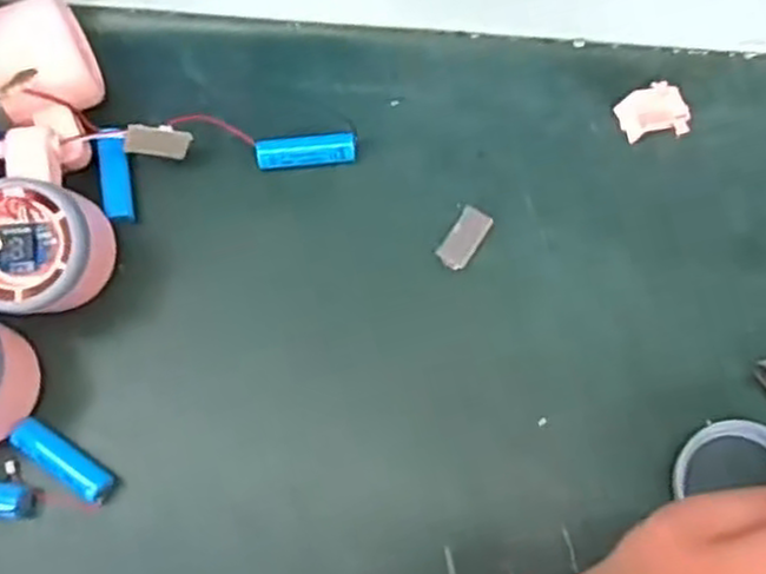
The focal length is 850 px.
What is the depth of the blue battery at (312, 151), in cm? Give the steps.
Edges: (255, 156), (356, 146)
True span ≈ 5.1 cm
Span in the image = √((356 - 255)² + (156 - 146)²) = 101 px
Depth = focal length · true span / span in the image = 850 · 5.1 / 101 = 42.9 cm
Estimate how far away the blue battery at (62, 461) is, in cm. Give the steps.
Edges: (14, 427), (111, 495)
True span ≈ 5.3 cm
Span in the image = √((111 - 14)² + (495 - 427)²) = 118 px
Depth = focal length · true span / span in the image = 850 · 5.3 / 118 = 38.2 cm
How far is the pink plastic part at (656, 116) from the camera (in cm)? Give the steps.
Edges: (620, 129), (684, 100)
True span ≈ 3.6 cm
Span in the image = √((684 - 620)² + (129 - 100)²) = 70 px
Depth = focal length · true span / span in the image = 850 · 3.6 / 70 = 43.7 cm
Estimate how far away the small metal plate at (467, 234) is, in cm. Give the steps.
Edges: (482, 211), (445, 267)
True span ≈ 3.3 cm
Span in the image = √((482 - 445)² + (267 - 211)²) = 67 px
Depth = focal length · true span / span in the image = 850 · 3.3 / 67 = 41.9 cm
